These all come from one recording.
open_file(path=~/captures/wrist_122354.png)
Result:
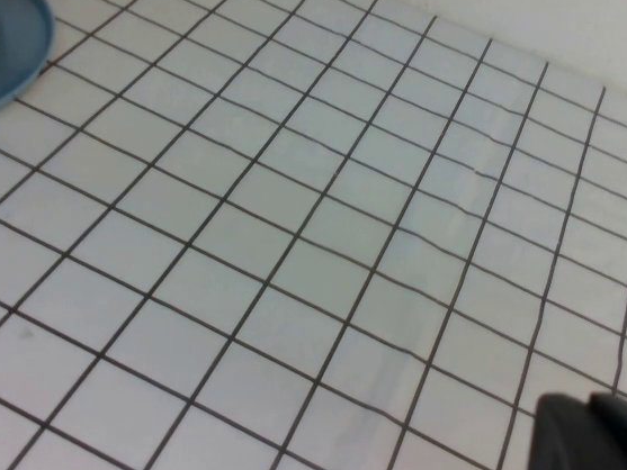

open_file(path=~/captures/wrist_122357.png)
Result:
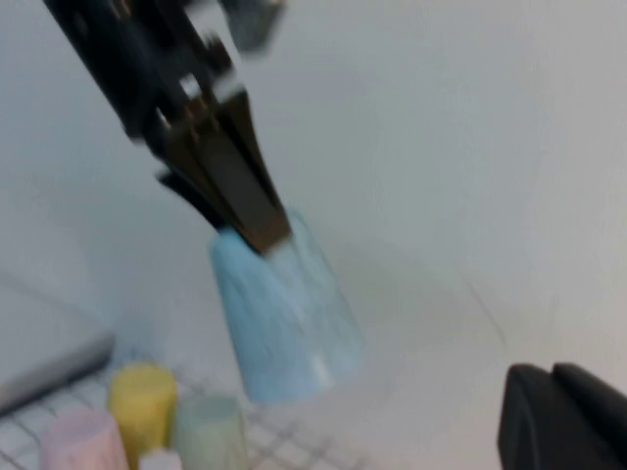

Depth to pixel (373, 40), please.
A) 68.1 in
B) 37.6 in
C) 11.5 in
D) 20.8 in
D
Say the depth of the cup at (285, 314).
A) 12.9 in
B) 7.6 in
A
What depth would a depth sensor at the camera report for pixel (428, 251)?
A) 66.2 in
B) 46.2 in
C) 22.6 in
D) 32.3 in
C
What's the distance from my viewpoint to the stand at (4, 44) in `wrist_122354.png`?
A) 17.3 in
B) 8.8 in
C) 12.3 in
A
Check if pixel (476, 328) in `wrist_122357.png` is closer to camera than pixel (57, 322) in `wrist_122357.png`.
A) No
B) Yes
B
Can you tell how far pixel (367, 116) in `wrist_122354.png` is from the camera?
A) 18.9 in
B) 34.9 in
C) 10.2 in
A
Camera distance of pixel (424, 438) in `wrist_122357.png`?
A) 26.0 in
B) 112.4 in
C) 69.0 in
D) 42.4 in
A
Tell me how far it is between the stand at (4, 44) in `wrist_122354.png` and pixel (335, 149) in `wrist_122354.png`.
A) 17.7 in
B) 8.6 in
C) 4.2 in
B
